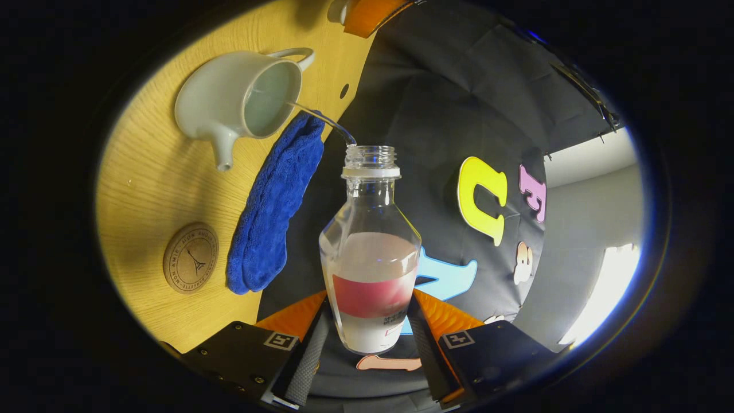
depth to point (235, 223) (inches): 7.3
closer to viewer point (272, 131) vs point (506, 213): point (272, 131)
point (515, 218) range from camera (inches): 25.7
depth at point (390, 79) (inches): 19.2
